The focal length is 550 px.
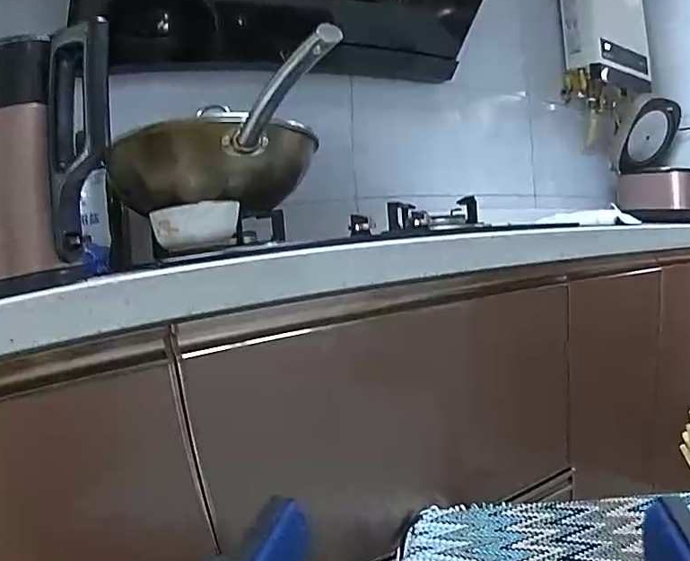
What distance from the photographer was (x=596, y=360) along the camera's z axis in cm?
82.4

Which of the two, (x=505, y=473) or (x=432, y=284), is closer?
(x=432, y=284)

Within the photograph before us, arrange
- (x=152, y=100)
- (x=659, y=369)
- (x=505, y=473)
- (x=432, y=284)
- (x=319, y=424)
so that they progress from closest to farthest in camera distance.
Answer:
(x=319, y=424) < (x=432, y=284) < (x=505, y=473) < (x=659, y=369) < (x=152, y=100)

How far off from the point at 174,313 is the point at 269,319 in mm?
99

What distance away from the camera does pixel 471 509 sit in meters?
0.640

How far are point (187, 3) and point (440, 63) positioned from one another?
0.633 m

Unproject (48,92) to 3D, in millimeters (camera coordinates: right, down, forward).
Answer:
(-313, -197, 486)

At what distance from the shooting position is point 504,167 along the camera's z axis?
147.3cm

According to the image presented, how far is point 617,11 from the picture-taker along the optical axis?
4.919 feet

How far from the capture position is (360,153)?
1256 millimetres

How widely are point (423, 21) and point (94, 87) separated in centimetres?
87.9

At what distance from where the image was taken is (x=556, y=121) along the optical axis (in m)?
1.570

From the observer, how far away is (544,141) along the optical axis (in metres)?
1.547

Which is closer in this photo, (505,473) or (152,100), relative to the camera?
(505,473)

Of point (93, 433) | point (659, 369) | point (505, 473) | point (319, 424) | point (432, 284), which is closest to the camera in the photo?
point (93, 433)

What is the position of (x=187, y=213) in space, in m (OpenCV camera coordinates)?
(-0.186, -0.080, 0.625)

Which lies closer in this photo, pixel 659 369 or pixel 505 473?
pixel 505 473

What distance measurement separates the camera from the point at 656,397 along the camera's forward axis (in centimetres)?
93.5

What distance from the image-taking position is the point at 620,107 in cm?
162.1

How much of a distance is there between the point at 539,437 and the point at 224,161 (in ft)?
1.957

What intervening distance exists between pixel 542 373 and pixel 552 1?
1.370m

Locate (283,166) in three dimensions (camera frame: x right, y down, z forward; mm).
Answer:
(-91, -161, 770)

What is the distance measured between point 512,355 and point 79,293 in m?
0.550
